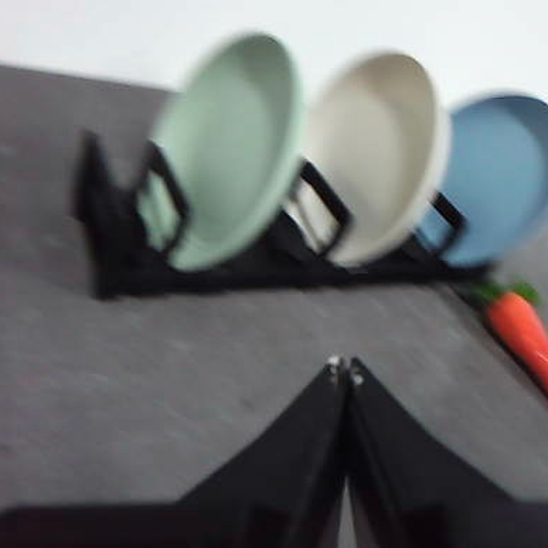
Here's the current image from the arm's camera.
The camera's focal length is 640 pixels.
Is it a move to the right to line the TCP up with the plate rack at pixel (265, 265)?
No

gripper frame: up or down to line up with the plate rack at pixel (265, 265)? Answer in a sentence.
In the gripper's own frame, pointing straight at the plate rack at pixel (265, 265) requires the gripper to move down.

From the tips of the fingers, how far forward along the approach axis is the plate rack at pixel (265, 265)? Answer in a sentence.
To be level with the plate rack at pixel (265, 265), the gripper must still advance 0.403 meters.

